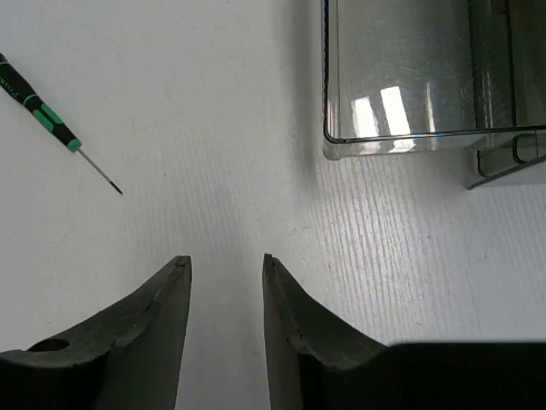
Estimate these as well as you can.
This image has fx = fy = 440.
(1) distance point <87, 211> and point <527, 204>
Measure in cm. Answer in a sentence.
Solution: The actual distance between point <87, 211> and point <527, 204> is close to 30.3 cm.
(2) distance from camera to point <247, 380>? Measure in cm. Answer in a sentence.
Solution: The distance between the lens and point <247, 380> is 29.3 cm.
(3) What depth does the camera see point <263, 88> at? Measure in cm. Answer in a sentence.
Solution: The camera sees point <263, 88> at a depth of 31.4 cm.
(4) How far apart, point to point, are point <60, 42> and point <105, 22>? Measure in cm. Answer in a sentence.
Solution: The 3D distance between point <60, 42> and point <105, 22> comes to 3.8 cm.
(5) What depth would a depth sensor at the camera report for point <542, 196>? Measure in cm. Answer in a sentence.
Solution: The z-distance from the camera to point <542, 196> is 29.4 cm.
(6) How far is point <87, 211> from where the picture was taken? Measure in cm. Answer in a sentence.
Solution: Relative to the camera, point <87, 211> sits at a depth of 31.3 cm.
